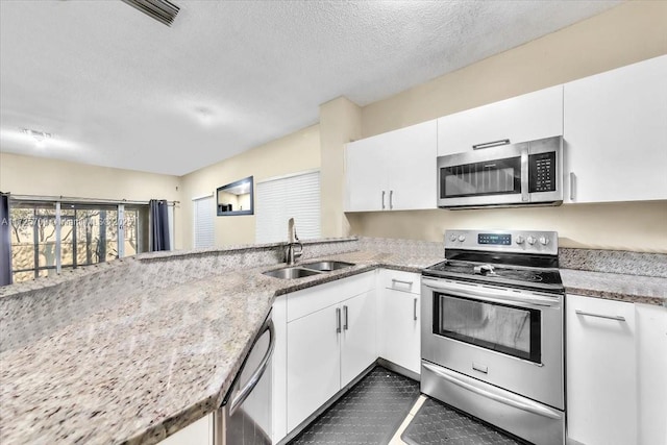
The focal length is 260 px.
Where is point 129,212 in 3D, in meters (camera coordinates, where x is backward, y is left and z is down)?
(-5.43, 4.29, -0.22)

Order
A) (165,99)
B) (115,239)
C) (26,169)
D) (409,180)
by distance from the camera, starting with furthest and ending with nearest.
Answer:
1. (115,239)
2. (26,169)
3. (165,99)
4. (409,180)

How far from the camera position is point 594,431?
1.25 m

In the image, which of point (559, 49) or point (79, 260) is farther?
point (79, 260)

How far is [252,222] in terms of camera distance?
167 inches

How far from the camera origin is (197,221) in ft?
19.0

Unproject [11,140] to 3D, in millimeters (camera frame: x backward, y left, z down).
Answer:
(-3512, 4385, -1123)

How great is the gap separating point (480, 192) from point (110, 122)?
404 centimetres

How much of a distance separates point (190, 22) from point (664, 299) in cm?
289

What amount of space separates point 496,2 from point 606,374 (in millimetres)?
2118

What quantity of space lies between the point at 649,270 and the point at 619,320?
2.05ft

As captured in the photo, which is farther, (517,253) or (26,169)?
(26,169)

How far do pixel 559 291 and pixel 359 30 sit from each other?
199 cm

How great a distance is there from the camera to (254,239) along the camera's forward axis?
4.21m

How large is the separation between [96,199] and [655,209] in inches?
282

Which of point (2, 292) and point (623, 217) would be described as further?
point (623, 217)

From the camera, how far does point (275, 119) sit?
317 centimetres

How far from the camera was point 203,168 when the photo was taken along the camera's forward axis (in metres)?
5.51

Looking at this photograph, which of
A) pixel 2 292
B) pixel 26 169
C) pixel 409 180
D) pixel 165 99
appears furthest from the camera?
pixel 26 169

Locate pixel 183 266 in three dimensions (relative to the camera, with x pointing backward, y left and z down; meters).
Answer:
(-1.49, 0.86, 0.25)

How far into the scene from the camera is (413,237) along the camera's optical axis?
8.27 ft

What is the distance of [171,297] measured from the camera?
47.3 inches

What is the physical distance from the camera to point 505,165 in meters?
1.71
